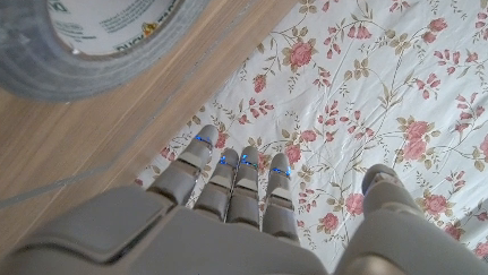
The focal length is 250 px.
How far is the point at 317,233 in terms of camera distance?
72.4cm

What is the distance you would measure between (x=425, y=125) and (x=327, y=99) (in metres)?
0.264

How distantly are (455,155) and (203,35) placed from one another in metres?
0.699

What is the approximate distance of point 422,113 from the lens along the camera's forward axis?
0.642 meters

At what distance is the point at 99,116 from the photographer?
305 mm

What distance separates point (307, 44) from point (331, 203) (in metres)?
0.408

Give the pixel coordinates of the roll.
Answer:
[62, 22]

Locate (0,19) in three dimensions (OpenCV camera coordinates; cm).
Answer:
(-7.7, -3.4, 9.0)

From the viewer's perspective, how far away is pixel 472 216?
0.662 m

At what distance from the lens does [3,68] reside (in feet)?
0.335

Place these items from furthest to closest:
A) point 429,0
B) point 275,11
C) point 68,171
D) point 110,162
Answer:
point 429,0 > point 275,11 > point 110,162 > point 68,171

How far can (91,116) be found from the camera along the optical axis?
0.289 m

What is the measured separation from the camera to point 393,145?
0.662 m

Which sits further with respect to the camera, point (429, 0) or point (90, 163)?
point (429, 0)

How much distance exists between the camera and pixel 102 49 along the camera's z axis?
0.480ft

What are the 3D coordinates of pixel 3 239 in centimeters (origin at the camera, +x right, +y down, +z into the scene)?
(-32.3, 12.9, 34.9)

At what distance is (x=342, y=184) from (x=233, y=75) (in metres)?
0.415

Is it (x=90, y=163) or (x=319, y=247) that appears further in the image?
(x=319, y=247)
